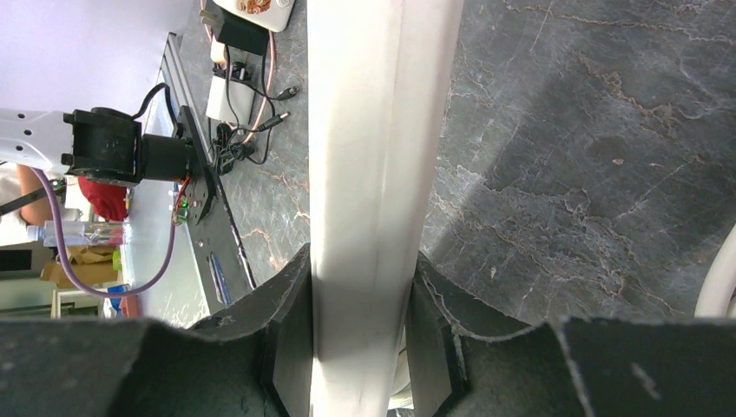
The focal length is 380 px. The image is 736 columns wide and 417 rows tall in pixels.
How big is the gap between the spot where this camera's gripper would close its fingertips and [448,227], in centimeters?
7.9

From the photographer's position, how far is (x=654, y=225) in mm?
141

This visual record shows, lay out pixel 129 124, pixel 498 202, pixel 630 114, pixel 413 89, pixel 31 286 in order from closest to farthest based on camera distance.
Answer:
pixel 413 89 < pixel 630 114 < pixel 498 202 < pixel 129 124 < pixel 31 286

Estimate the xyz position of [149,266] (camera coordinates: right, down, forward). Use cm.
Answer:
(-41.7, 10.9, 71.9)

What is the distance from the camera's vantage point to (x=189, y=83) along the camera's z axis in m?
0.587

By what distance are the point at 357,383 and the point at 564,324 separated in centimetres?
11.2

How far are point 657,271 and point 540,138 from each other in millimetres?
72

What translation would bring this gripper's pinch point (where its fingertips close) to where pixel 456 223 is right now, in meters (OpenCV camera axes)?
(0.052, -0.009, 0.059)

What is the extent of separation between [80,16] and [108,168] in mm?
362

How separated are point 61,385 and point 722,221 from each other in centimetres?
17.7

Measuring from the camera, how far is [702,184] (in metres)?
0.132

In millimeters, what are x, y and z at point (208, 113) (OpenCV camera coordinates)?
(-165, -101, 391)

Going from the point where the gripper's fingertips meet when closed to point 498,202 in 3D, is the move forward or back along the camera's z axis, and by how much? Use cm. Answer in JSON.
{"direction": "forward", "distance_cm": 4.0}

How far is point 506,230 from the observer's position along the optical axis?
0.611 feet

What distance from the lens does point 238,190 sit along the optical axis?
428 millimetres

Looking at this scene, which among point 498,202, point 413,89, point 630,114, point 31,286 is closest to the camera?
point 413,89

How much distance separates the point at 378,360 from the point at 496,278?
0.297ft

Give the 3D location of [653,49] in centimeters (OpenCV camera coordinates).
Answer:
(11.1, -6.2, 14.4)

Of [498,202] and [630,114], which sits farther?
[498,202]

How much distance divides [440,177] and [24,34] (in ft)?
2.450

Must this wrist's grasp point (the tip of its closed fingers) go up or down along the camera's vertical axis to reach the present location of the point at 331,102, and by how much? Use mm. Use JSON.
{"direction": "up", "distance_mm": 39}

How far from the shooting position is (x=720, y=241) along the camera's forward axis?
0.128 meters

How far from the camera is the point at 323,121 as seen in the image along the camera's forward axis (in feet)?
0.267

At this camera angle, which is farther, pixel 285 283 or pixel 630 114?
pixel 630 114

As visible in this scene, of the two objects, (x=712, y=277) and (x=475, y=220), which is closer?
(x=712, y=277)

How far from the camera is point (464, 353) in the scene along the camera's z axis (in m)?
0.057

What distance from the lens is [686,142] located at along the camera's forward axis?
0.445ft
